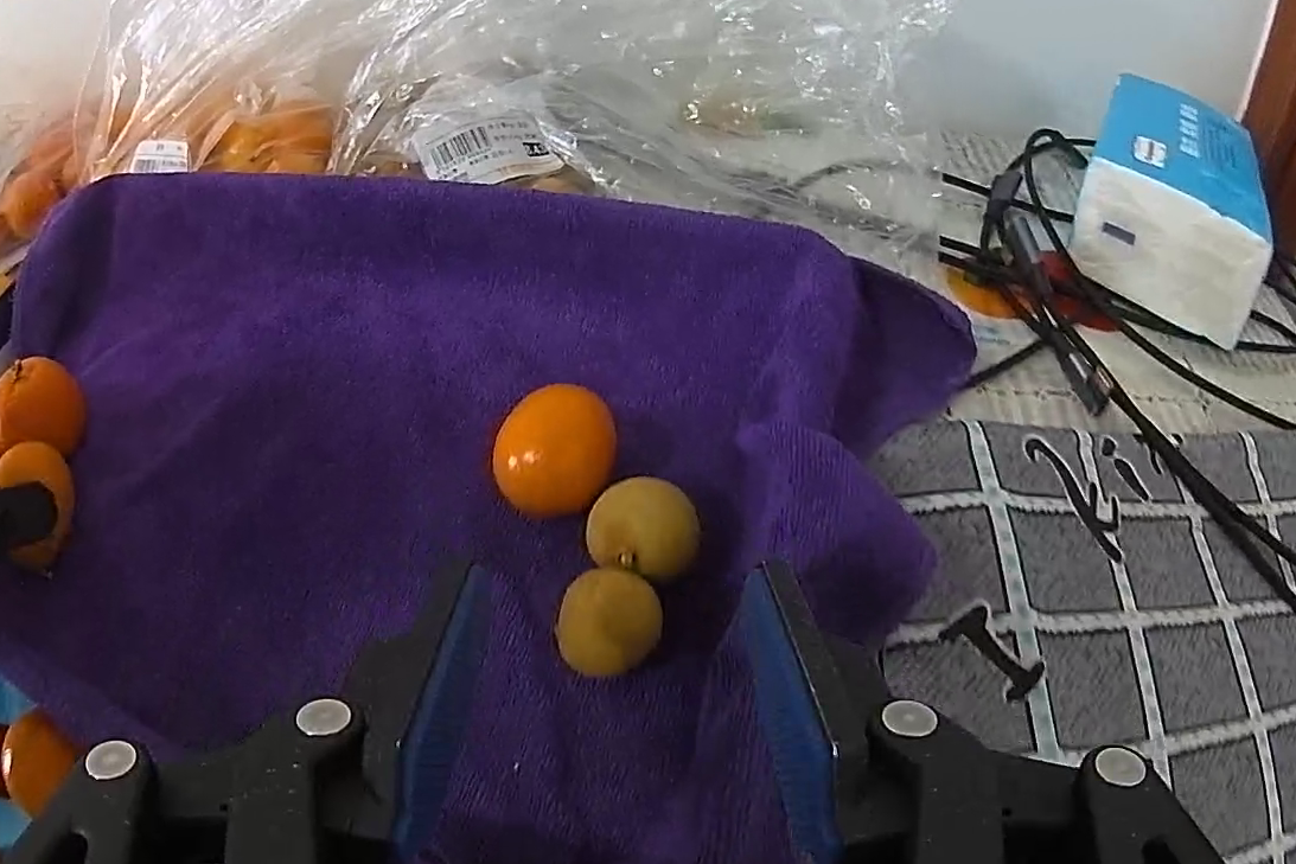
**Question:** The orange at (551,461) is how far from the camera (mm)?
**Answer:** 182

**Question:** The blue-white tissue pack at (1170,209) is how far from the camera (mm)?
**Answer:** 217

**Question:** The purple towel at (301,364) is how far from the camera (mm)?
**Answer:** 239

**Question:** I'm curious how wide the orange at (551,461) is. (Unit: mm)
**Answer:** 31

